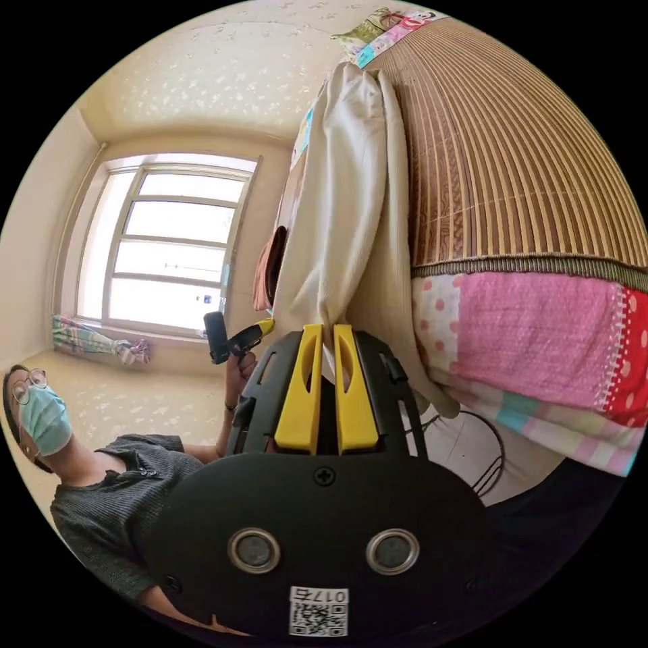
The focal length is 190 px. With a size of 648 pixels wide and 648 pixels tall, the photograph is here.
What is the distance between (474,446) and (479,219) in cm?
71.0

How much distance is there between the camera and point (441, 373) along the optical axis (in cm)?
13.4

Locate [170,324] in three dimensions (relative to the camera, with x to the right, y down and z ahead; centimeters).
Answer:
(-140.9, -6.4, 139.0)

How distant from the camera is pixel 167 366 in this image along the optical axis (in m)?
1.289

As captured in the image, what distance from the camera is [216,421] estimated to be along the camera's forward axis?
93.7 cm

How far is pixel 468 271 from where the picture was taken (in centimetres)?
9.8

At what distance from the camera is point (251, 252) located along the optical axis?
4.721 ft

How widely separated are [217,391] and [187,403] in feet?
0.926

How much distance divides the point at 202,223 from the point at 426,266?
6.327ft

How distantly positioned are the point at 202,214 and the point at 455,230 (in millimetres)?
1975

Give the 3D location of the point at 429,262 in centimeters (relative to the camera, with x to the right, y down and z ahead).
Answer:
(8.2, -5.4, 13.0)

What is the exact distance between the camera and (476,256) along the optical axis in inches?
3.57

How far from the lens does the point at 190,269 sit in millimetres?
1388

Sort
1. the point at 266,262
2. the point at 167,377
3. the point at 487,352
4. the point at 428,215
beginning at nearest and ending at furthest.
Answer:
the point at 487,352, the point at 428,215, the point at 266,262, the point at 167,377

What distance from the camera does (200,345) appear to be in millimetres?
1409

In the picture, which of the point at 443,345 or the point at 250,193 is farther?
the point at 250,193

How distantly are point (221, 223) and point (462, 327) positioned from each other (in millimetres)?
1926

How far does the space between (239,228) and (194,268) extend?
550 mm

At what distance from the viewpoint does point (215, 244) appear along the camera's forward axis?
141.9 centimetres

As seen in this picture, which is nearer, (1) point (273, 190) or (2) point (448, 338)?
(2) point (448, 338)

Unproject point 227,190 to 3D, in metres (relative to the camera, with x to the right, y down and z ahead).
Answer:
(-0.920, -1.324, 1.353)

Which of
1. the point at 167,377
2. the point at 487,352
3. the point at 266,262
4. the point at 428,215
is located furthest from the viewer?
the point at 167,377
